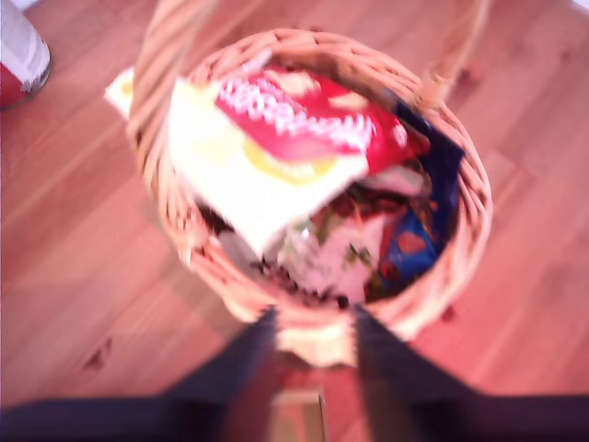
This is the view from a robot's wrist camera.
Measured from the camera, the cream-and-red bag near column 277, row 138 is 9.2 inches away.
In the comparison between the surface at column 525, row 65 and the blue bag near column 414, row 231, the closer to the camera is the blue bag near column 414, row 231.
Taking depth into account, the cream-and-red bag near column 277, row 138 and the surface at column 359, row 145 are 1.8 inches apart.
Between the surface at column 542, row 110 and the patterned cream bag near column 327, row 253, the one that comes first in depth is the patterned cream bag near column 327, row 253.
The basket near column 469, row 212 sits 9.4 inches from the camera.
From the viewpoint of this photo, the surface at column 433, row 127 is 9.8 inches away.
